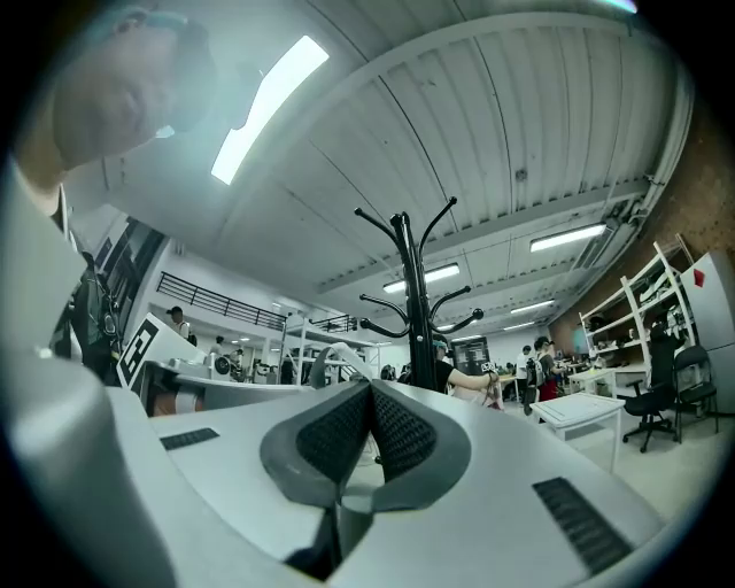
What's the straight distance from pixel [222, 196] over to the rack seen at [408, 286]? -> around 2.27 meters
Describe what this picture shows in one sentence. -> A fisheye view past a gripper with dark textured fingers shows a black coat stand in a large room with people, tables, chairs and white shelving, while a person's face is close to the camera at the upper left.
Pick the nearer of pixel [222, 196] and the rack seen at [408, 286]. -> the rack seen at [408, 286]
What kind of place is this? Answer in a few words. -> A large indoor workshop or lab
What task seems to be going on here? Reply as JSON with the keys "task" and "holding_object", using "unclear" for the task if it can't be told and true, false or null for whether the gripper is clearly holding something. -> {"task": "unclear", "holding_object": null}
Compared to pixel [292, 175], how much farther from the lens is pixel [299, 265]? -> around 1.45 meters
